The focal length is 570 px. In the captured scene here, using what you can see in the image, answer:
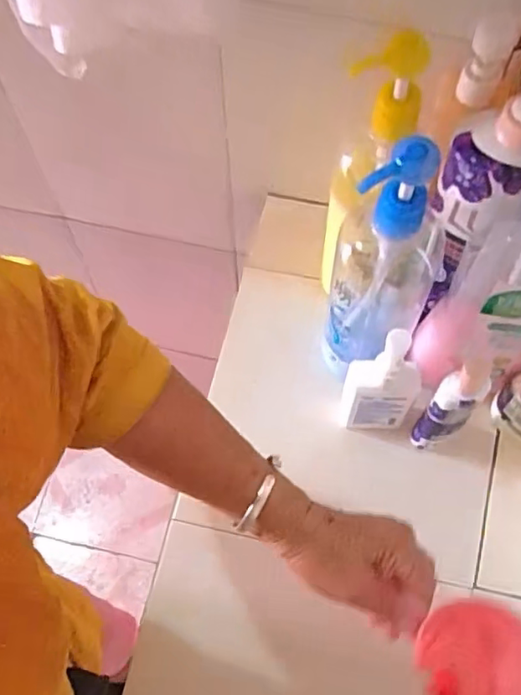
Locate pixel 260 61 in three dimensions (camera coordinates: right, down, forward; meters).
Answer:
(0.001, -0.239, 0.610)

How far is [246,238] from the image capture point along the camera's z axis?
32.30 inches

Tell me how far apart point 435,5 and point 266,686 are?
0.565 meters

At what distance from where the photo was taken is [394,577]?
0.358 metres

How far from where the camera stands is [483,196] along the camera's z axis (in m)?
0.475

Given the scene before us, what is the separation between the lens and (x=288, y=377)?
65.2 centimetres

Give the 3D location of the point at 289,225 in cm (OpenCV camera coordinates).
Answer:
(3.8, -13.1, 78.0)

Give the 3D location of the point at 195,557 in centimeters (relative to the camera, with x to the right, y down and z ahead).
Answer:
(-6.3, 21.4, 53.3)

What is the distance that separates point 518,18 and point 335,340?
0.862ft

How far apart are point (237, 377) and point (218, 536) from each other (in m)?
0.194

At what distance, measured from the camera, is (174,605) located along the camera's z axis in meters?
0.506

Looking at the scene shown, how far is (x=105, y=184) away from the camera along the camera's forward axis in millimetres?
855

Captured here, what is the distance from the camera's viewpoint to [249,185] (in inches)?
29.49

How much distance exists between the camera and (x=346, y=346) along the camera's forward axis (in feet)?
1.848

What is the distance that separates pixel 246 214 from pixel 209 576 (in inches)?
18.00

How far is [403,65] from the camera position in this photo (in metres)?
0.460
